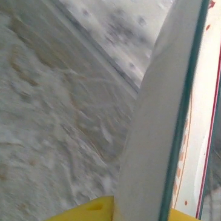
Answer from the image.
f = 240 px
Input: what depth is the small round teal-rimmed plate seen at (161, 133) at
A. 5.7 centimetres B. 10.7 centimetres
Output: A. 5.7 centimetres
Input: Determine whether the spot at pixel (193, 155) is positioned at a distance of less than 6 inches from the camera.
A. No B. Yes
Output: A. No
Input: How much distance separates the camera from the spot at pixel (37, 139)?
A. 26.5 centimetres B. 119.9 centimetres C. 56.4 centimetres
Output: A. 26.5 centimetres
